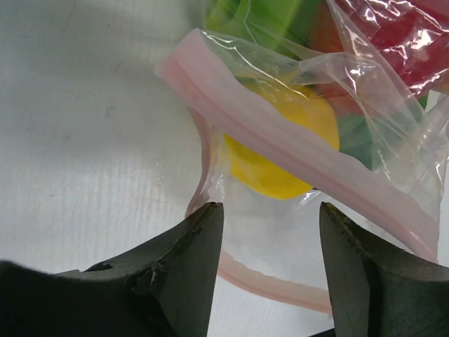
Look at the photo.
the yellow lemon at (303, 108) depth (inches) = 7
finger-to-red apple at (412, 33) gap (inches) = 6
